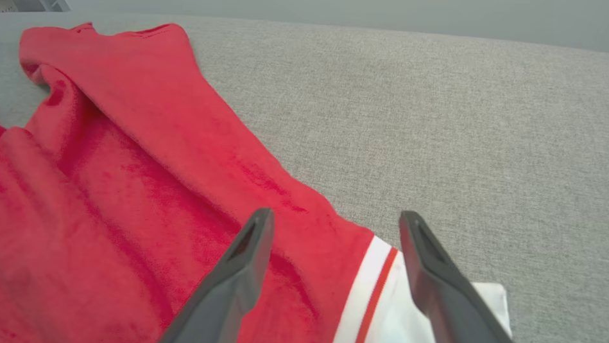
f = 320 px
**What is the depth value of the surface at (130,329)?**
13.8 cm

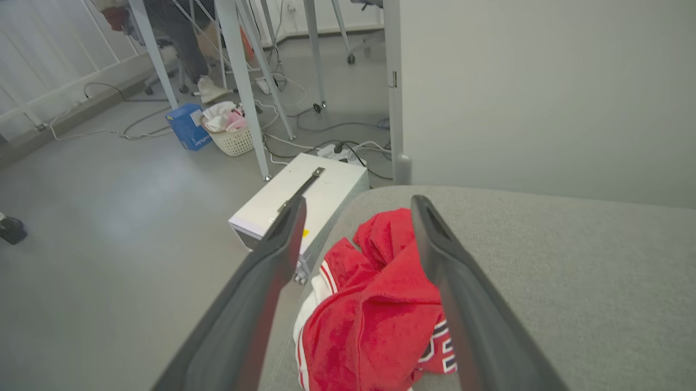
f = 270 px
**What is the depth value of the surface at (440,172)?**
66.4 cm

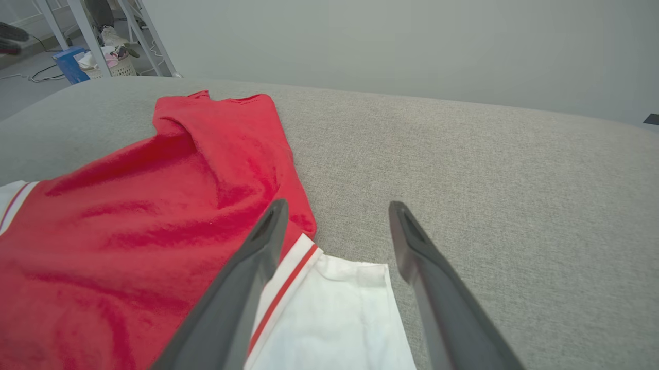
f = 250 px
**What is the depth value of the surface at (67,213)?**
21.6 cm

